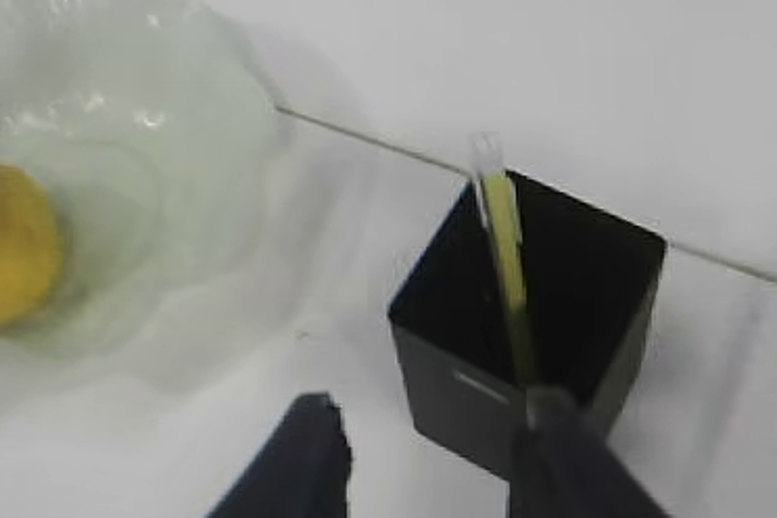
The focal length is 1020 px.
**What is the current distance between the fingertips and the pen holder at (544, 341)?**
The pen holder at (544, 341) is 31.5 cm away.

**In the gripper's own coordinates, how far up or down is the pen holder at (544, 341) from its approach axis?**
You'd move 15.6 cm down.

